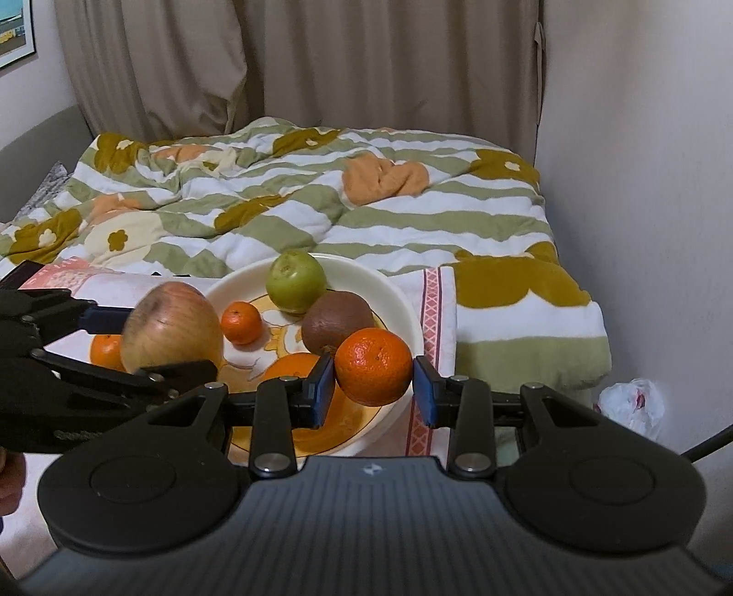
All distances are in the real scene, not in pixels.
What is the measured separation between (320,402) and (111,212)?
42.13 inches

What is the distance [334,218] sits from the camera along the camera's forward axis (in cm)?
74.9

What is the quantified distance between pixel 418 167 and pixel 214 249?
529 mm

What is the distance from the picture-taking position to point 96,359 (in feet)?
0.739

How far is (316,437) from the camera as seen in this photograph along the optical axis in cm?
18.7

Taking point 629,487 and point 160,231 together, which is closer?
point 629,487

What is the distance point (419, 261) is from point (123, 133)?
1646 millimetres

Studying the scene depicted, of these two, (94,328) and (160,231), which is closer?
(94,328)

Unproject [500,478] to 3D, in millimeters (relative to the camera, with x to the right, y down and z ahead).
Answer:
(25, 37, 54)

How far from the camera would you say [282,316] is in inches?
11.61

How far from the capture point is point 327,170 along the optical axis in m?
0.897

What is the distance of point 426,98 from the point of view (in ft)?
3.841

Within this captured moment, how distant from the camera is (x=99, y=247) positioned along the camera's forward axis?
0.694 m

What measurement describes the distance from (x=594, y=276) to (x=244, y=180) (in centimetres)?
98.1

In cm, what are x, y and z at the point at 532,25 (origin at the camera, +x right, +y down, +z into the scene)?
(54.3, -87.5, 80.5)

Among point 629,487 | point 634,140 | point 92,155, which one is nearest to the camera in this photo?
point 629,487

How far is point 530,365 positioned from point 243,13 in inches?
56.62

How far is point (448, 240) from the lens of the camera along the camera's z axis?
65.8 cm

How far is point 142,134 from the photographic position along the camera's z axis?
1.246 m

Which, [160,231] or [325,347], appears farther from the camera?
[160,231]

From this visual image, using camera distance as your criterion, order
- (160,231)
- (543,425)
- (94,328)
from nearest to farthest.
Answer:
(543,425)
(94,328)
(160,231)

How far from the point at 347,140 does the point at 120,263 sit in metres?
0.769

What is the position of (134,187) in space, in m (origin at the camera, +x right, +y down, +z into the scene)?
(-0.767, -0.315, 0.881)
